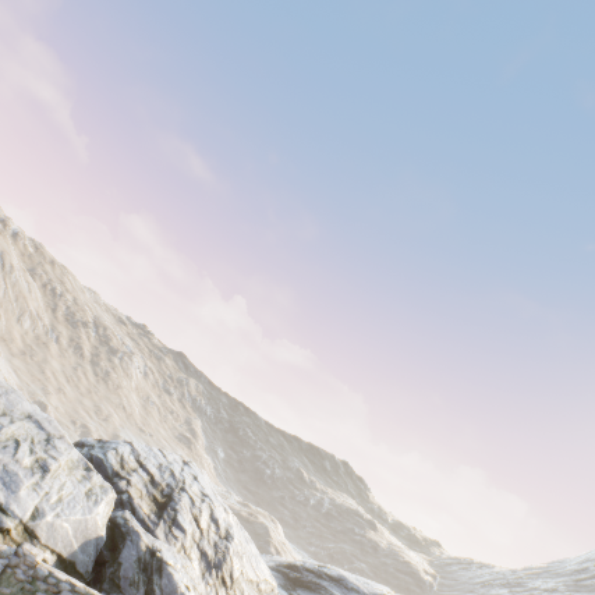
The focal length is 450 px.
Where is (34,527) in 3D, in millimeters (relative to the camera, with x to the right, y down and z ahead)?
(-8197, 7177, 12735)

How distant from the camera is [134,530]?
53.6 ft

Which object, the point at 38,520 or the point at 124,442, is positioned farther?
the point at 124,442

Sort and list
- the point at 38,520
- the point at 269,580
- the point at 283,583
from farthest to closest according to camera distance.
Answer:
the point at 283,583, the point at 269,580, the point at 38,520

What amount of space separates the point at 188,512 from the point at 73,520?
30.1 feet

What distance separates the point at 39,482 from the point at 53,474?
0.85 metres

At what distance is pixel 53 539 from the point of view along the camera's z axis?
1335 centimetres

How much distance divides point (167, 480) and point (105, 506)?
7731 millimetres

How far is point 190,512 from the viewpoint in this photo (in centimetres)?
2246

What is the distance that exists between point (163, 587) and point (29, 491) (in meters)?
6.02

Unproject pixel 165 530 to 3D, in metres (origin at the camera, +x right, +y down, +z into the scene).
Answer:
(-6.28, 11.05, 19.57)

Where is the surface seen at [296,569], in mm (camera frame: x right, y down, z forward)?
(-167, 22780, 34586)

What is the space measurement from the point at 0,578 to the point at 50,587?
130cm

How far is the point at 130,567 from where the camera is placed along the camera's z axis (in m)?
15.0

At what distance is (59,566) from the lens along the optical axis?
13791 mm

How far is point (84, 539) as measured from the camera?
14.6m

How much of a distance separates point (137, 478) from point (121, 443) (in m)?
2.96

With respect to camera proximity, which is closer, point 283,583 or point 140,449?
point 140,449

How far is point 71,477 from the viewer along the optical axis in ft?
52.2

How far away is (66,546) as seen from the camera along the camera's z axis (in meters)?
13.8

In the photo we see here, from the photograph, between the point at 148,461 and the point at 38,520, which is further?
the point at 148,461

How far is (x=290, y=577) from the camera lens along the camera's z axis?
33.6m

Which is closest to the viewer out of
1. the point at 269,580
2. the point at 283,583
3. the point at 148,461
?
the point at 148,461
